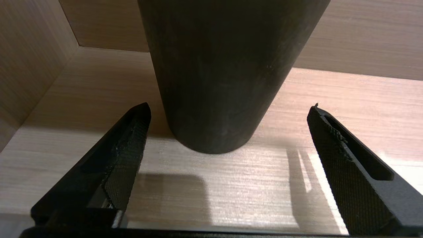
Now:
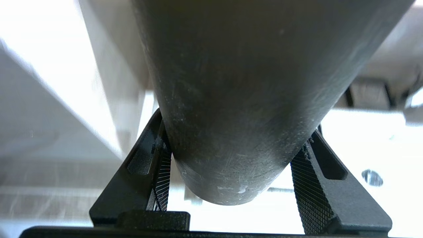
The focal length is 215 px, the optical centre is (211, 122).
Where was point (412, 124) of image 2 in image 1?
out of view
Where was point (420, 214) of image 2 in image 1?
out of view
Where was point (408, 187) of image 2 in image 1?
out of view
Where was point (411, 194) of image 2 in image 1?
out of view
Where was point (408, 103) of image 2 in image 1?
out of view
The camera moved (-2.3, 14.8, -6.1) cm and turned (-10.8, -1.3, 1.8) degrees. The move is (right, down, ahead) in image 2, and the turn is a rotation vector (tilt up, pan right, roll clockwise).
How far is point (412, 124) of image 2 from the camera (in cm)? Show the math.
Same point in image 1: out of view, so can't triangulate
Depth by eye ≈ 48.7 cm
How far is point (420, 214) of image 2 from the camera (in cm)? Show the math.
Same point in image 1: out of view, so can't triangulate
Depth by eye ≈ 47.8 cm
